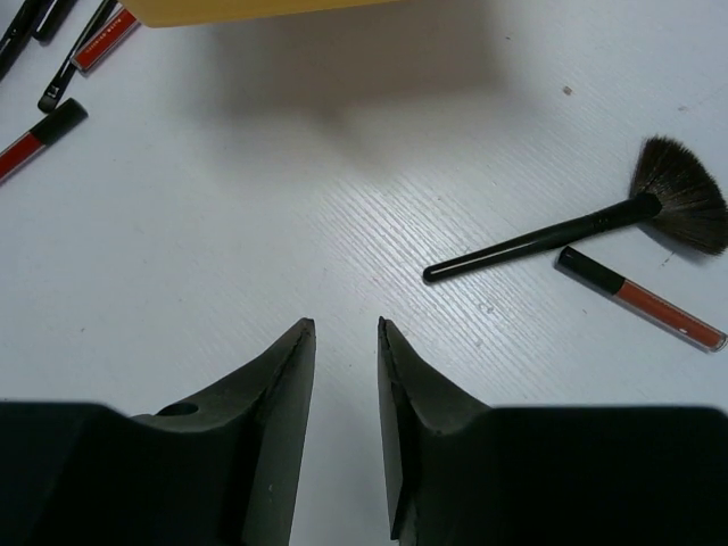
How far from the red stick at <644, 298> is the fan brush at <592, 222> in centimeters? No need to be exact. Leave out the unit.
Answer: 5
the red stick at <644, 298> vs the spot at pixel <124, 233>, which is further away
Answer: spot at pixel <124, 233>
Kindly provide the distance between the spot at pixel <337, 497> and the spot at pixel <124, 233>. [centimeters] No need to be exact. Leave out the unit.
Answer: 23
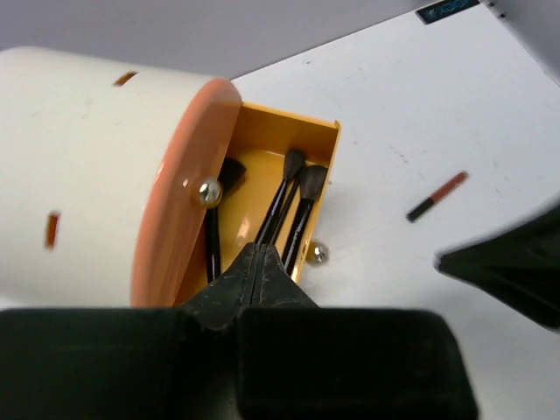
How far from the open orange-yellow plastic drawer at <271, 135> is the big cream cylindrical box at <87, 166> in centimeters? No need to be exact. Leave out the unit.
Answer: 18
the big cream cylindrical box at <87, 166> vs the thin black makeup brushes at <275, 203>, which is further away
Answer: thin black makeup brushes
Kindly provide the distance between the spot at pixel <538, 388> and the thin black makeup brushes at <275, 203>. [centimeters] No need to be exact. Leave out the unit.
Answer: 36
